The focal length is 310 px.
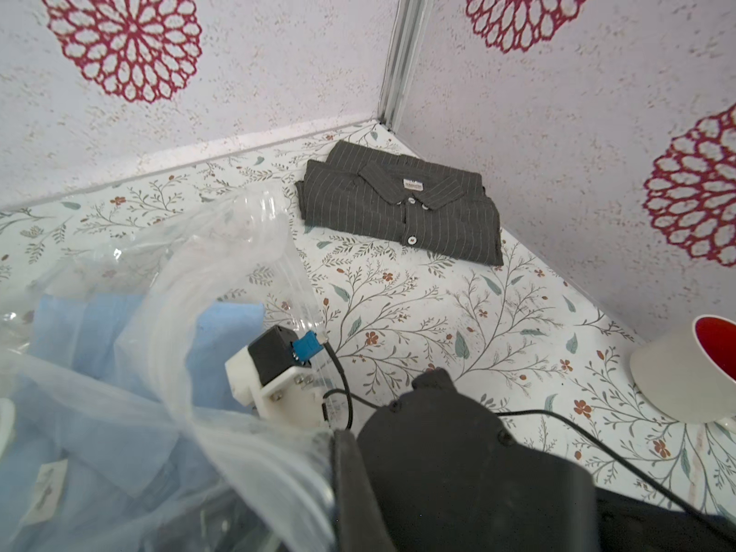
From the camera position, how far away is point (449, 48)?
1.834 feet

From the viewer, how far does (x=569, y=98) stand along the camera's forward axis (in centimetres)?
45.7

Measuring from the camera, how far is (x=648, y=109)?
0.402 meters

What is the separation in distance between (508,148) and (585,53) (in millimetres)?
146

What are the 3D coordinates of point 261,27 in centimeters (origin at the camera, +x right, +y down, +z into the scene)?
(-16.1, -35.0, 44.7)

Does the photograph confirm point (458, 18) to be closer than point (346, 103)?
Yes

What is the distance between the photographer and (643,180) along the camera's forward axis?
0.429 m

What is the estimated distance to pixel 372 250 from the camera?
434 millimetres

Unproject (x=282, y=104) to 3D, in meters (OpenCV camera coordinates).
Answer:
(-0.157, -0.290, 0.543)

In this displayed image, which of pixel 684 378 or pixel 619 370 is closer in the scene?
pixel 684 378

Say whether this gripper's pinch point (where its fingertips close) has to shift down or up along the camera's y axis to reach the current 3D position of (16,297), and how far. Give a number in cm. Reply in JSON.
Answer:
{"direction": "up", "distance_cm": 2.7}

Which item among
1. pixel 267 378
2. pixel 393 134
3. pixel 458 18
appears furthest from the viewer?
pixel 393 134

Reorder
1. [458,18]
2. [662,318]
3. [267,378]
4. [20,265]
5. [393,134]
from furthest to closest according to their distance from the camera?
[393,134] → [458,18] → [662,318] → [20,265] → [267,378]

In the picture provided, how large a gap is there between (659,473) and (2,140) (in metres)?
0.811

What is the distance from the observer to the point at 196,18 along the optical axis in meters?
0.390

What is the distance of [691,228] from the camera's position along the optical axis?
0.414m

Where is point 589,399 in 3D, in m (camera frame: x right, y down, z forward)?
(0.248, 0.131, 0.373)

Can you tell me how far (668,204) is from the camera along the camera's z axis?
42.1cm

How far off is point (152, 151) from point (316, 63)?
310mm

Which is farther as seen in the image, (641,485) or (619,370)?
(619,370)

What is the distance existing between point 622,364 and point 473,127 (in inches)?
16.30

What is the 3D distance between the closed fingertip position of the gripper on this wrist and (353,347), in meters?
0.247

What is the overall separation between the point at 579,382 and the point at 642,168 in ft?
0.881

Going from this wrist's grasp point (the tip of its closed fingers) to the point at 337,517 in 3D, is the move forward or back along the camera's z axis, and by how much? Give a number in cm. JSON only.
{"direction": "back", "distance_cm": 3.6}

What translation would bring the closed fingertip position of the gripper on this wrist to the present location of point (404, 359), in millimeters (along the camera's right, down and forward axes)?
(46, 37, 251)

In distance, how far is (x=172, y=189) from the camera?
1.415 feet

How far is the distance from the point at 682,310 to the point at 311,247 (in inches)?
19.75
